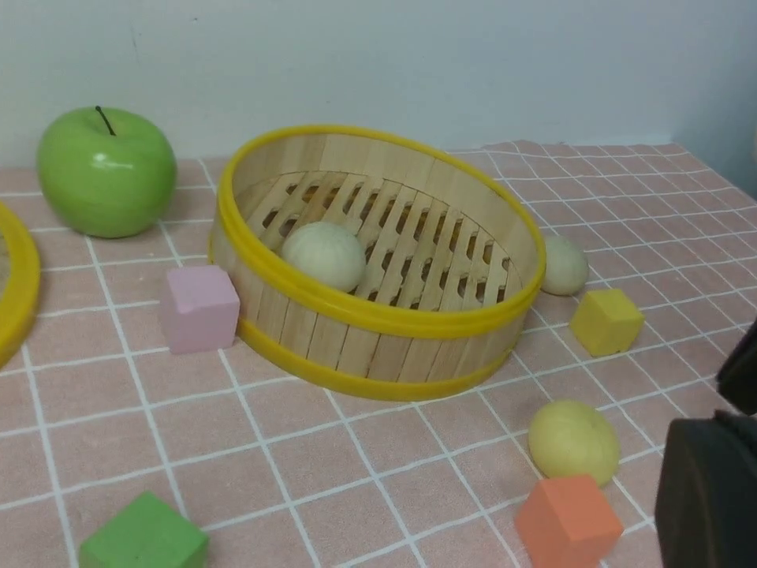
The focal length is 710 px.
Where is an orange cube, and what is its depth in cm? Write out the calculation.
Position in the image: (570, 529)
Endpoints: (516, 521), (619, 521)
Size in pixels = 619 - 516 = 103 px
Actual size: about 5.4 cm
Distance = focal length * actual size / size in pixels = 710 * 5.4 / 103 = 37.2 cm
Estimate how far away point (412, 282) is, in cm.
48.3
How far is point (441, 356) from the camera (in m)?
0.42
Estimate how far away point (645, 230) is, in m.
0.72
